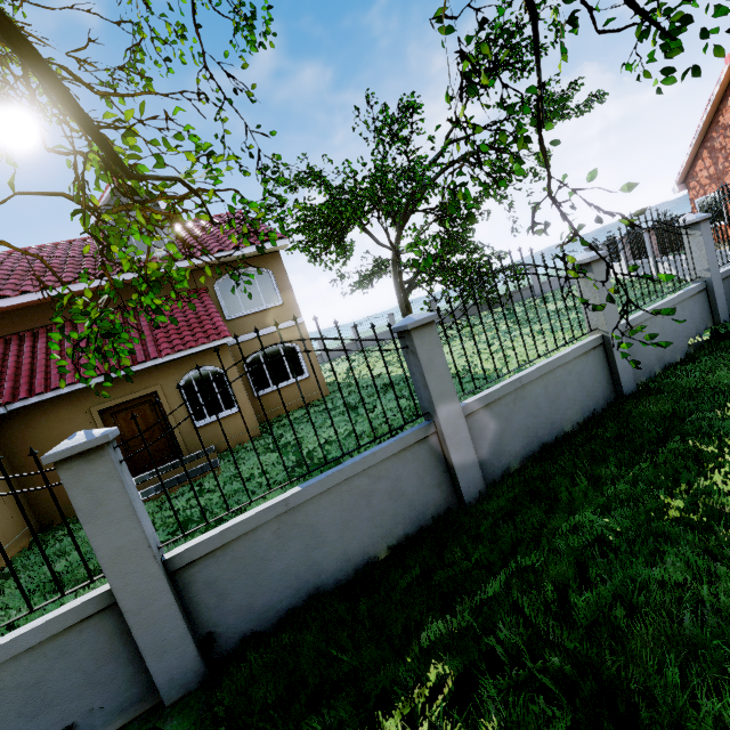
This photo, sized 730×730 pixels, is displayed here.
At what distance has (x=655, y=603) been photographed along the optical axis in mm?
2770

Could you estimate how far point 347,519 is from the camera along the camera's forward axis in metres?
4.22

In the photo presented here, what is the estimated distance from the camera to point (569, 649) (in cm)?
250

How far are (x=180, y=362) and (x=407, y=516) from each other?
886 centimetres

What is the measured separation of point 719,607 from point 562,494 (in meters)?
1.74

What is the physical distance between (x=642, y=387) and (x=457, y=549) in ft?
15.5

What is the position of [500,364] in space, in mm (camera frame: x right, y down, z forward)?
(3868, -16, 10445)

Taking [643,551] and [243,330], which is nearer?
[643,551]

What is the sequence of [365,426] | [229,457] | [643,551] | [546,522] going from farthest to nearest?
1. [229,457]
2. [365,426]
3. [546,522]
4. [643,551]

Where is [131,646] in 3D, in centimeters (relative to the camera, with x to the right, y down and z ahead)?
(-212, 256, 332)

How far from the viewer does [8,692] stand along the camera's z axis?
2965 millimetres

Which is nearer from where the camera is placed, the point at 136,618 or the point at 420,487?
the point at 136,618

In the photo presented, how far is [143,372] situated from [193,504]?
4825mm

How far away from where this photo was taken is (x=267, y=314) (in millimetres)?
13938

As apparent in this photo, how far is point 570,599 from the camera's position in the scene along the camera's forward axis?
2.91 meters

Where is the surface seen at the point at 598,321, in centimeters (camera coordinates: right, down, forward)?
(396, -75, 620)

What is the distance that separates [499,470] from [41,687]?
17.1 ft

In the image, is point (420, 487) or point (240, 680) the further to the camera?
point (420, 487)

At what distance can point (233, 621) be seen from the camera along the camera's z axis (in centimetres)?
368

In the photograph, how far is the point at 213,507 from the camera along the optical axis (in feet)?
22.7

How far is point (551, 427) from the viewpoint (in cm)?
567

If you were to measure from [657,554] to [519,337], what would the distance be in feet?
37.6

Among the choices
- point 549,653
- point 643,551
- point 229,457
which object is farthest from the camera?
point 229,457
